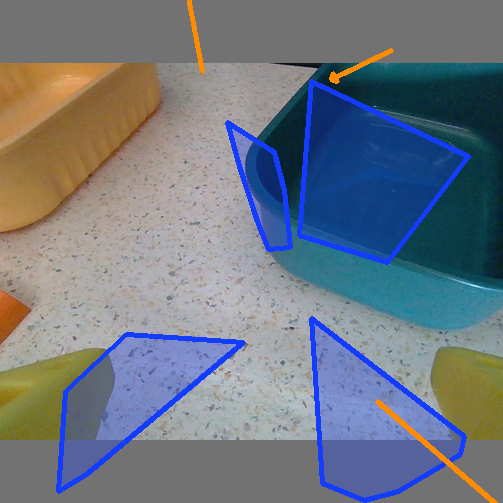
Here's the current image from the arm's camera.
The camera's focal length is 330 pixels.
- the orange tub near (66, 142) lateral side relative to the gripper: left
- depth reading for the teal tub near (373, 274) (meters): 0.149
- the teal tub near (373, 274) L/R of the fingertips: right
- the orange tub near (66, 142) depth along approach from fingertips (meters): 0.164
